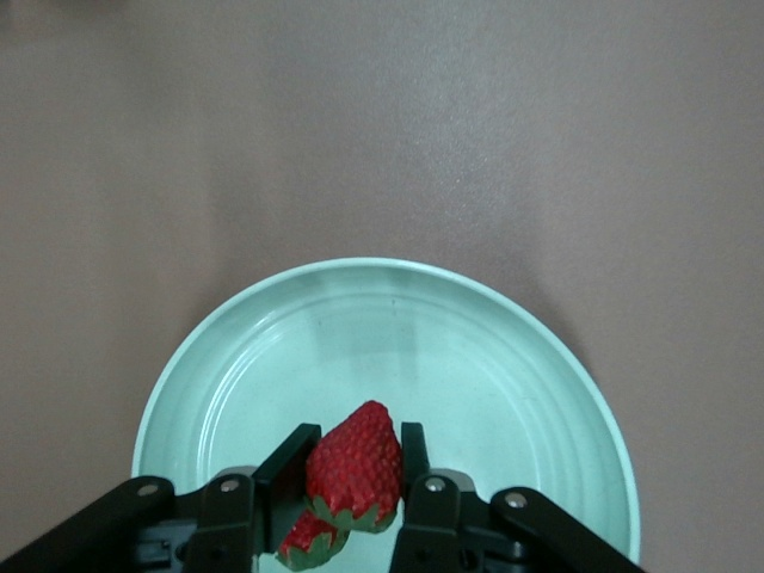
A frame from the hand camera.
What does the red strawberry at (353, 468) measure across in centimetres? Just the number.
2.7

Estimate how far from the lens the red strawberry at (353, 468) is. (in centimetres) Just the number.
12.4

